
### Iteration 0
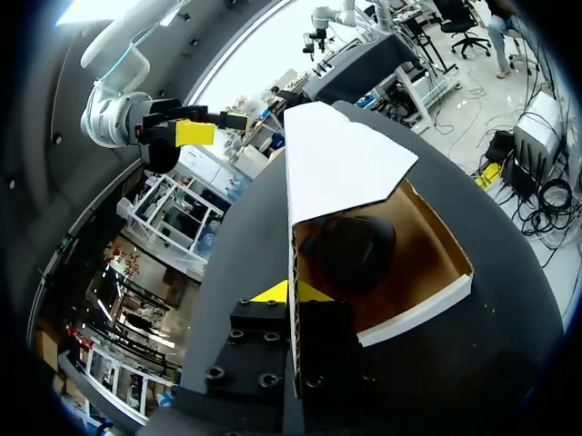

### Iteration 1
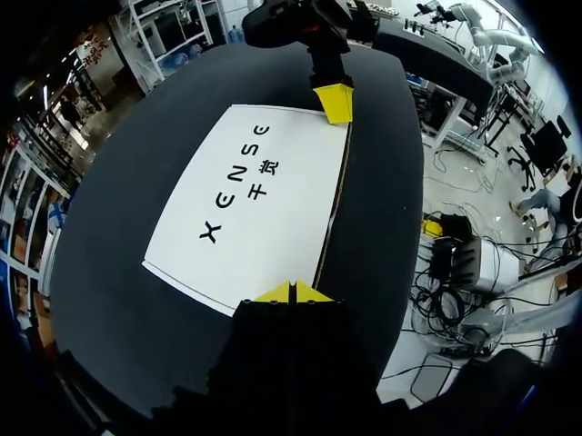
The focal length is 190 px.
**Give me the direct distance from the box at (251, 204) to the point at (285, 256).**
0.044 m

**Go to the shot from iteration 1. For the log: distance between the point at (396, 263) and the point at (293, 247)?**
0.097 m

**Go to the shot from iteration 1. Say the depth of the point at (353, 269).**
0.150 m

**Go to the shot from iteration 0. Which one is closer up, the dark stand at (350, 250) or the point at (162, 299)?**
the dark stand at (350, 250)

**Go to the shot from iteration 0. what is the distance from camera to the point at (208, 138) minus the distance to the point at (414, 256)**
0.029 m

